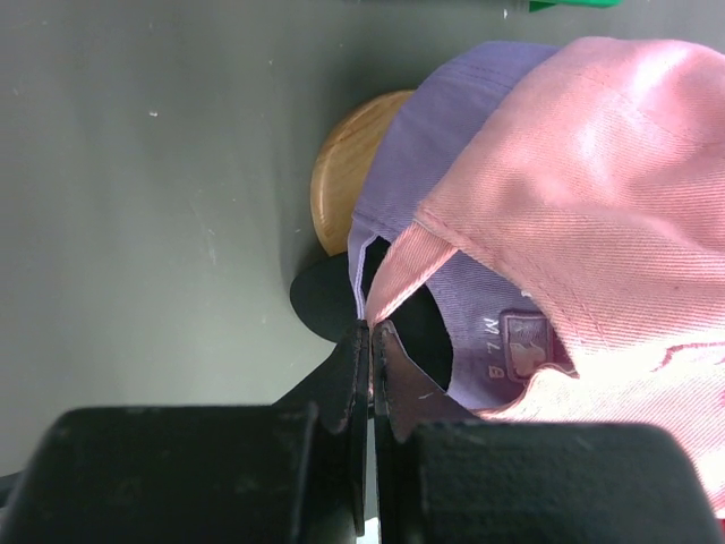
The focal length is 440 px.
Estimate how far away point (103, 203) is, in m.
0.276
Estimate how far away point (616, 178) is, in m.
0.142
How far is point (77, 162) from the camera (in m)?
0.264
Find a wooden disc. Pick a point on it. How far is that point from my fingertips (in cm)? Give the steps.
Where the fingertips would meet: at (371, 329), depth ~ 14.9 cm
Wooden disc: at (348, 150), depth ~ 31.2 cm
Forward = object depth - fingertip depth = 31.2 - 14.9 = 16.3 cm
Right of the fingertips ~ -1.5 cm
Down from the fingertips ~ -10.5 cm
Total distance = sqrt(forward**2 + right**2 + down**2) = sqrt(16.3**2 + (-1.5)**2 + (-10.5)**2) = 19.4 cm
